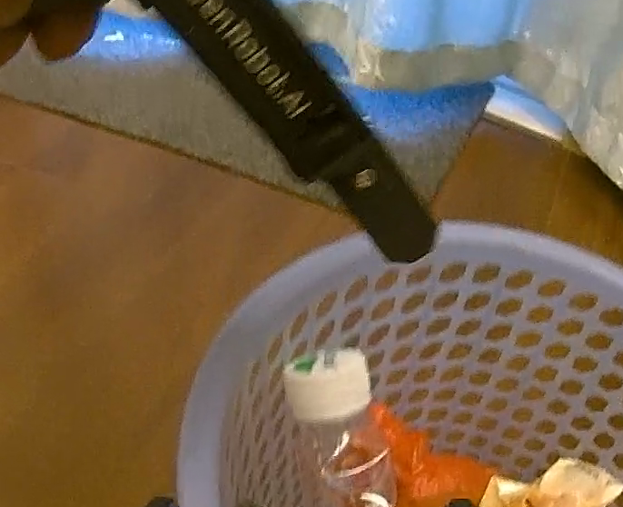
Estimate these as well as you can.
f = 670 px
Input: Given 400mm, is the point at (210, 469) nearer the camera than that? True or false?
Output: True
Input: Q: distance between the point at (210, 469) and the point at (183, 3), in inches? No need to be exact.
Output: 5in
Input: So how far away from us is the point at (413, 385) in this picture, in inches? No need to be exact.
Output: 13in
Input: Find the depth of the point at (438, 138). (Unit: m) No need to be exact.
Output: 0.76m
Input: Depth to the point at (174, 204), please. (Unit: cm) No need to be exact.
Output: 62cm
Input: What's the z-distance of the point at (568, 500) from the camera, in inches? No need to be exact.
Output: 11in
